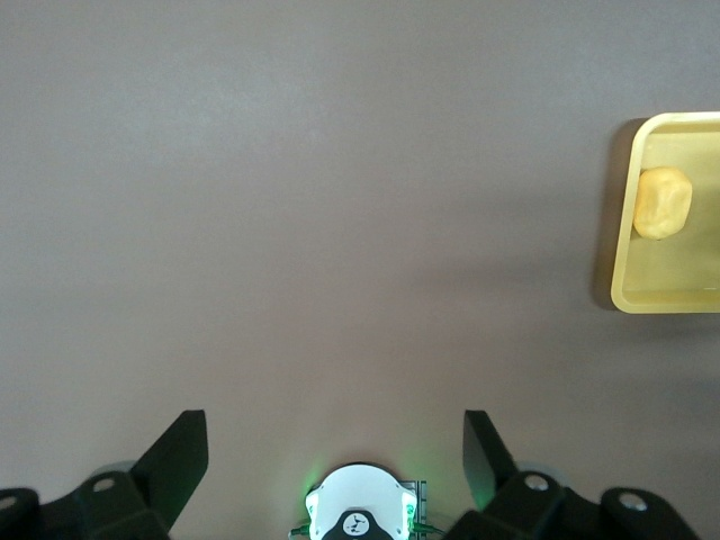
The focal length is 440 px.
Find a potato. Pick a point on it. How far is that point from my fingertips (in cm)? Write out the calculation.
Where the fingertips would meet: at (336, 439), depth ≈ 16.4 cm
Potato: at (664, 199), depth ≈ 53.0 cm
Forward = object depth - fingertip depth = 53.0 - 16.4 = 36.6 cm
Right of the fingertips ≈ 37.9 cm
Down from the fingertips ≈ -15.4 cm
Straight-line distance = sqrt(forward^2 + right^2 + down^2) = sqrt(36.6^2 + 37.9^2 + (-15.4)^2) = 54.9 cm
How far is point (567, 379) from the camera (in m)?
0.648
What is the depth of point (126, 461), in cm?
71.6
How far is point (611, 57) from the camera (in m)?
0.528
